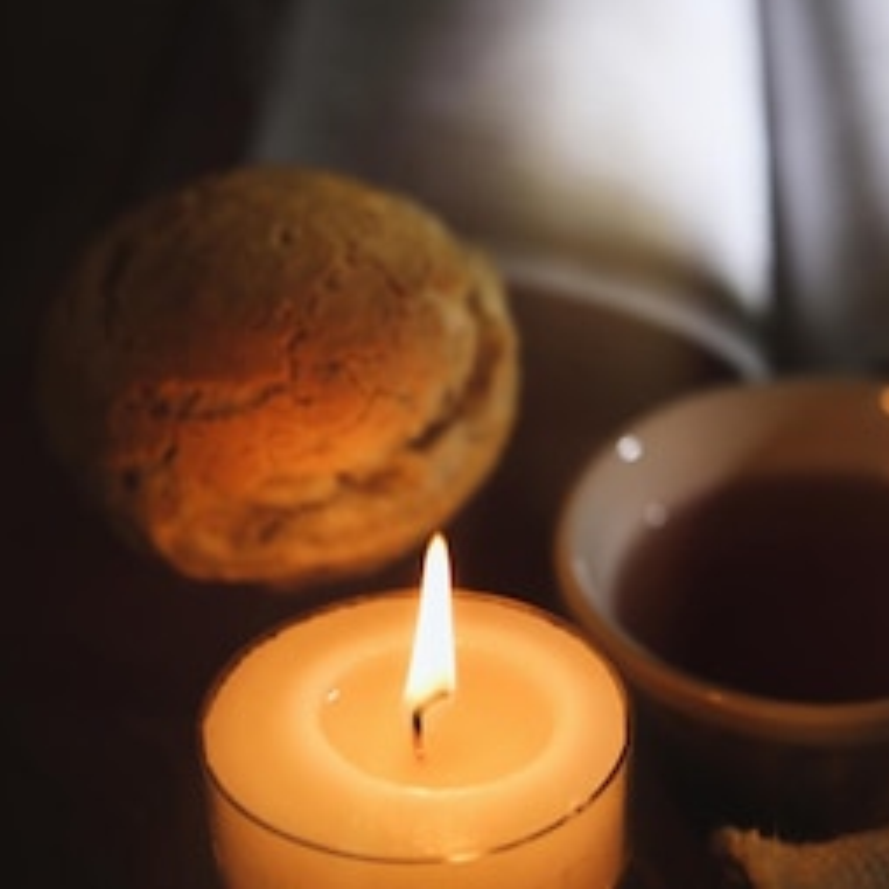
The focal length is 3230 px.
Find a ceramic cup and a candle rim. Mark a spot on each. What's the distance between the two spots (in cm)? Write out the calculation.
Ceramic cup: at (796, 579), depth ≈ 50.6 cm
Candle rim: at (456, 855), depth ≈ 41.7 cm
Gap in the image plane ≈ 6.7 cm
Depth gap = 50.6 − 41.7 = 8.9 cm
Distance = √(gap in the image plane² + depth gap²) = √(6.7² + 8.9²) = 11.1 cm
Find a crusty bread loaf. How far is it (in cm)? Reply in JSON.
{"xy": [278, 376], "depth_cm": 48.8}
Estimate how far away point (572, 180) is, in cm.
59.1
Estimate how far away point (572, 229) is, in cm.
57.6
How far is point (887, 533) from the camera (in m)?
0.510
